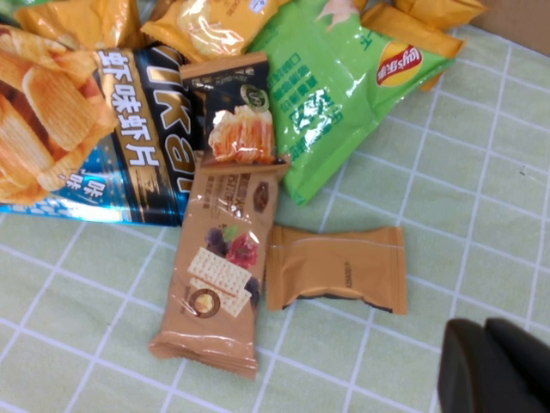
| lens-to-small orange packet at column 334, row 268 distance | 30 centimeters |
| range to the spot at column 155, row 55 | 34 centimeters |
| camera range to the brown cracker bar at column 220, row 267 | 30 centimeters |
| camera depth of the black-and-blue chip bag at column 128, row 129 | 32 centimeters |
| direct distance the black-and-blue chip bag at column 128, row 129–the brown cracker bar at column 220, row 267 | 10 centimeters |
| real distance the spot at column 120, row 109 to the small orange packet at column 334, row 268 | 16 centimeters |
